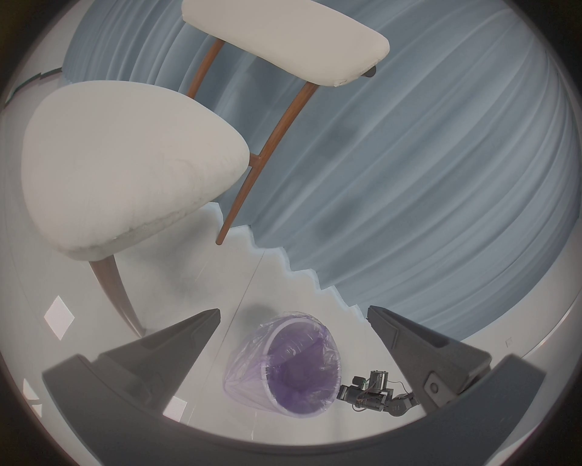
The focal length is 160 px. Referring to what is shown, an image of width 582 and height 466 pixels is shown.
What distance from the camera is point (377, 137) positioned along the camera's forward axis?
15.25 inches

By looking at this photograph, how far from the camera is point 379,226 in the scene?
23.88 inches

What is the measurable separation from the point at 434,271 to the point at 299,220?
0.733m

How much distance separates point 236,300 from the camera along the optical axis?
0.517m

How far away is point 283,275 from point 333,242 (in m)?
0.294

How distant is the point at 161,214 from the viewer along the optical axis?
10.8 centimetres

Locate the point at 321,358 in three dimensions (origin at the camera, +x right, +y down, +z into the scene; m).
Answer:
(0.078, 0.321, 0.334)

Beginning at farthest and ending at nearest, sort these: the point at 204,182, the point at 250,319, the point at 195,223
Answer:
1. the point at 195,223
2. the point at 250,319
3. the point at 204,182

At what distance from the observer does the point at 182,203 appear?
129 millimetres

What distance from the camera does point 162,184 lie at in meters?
0.105

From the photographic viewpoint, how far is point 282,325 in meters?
0.313

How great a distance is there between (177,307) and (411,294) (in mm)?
1049

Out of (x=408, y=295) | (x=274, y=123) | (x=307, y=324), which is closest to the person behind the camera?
(x=307, y=324)

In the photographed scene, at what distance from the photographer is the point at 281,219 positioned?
1.908ft

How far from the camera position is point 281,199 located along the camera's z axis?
59.4 cm

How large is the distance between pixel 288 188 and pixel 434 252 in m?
0.695

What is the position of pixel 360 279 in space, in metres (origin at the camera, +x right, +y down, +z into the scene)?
(0.365, 0.242, 0.765)

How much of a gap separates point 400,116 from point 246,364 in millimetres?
716

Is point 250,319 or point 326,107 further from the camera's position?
point 250,319

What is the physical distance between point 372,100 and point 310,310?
0.839 m

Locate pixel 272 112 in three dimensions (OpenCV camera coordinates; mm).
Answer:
(-58, -388, 428)

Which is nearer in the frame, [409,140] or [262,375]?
[262,375]

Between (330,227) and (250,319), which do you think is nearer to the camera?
(250,319)
